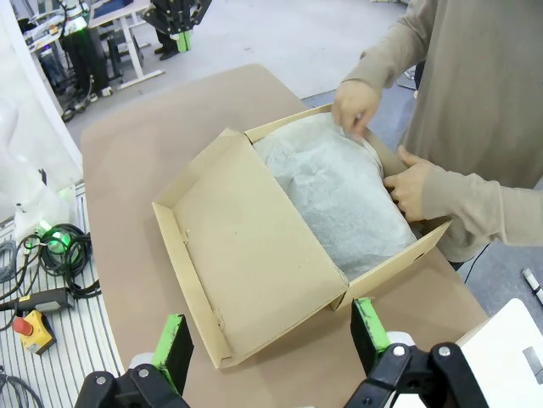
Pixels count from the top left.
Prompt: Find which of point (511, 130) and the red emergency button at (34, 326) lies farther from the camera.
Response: red emergency button at (34, 326)

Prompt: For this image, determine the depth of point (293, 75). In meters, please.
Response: 2.166

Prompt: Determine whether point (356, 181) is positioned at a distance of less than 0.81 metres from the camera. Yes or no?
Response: Yes

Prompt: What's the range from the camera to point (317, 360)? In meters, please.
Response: 0.412

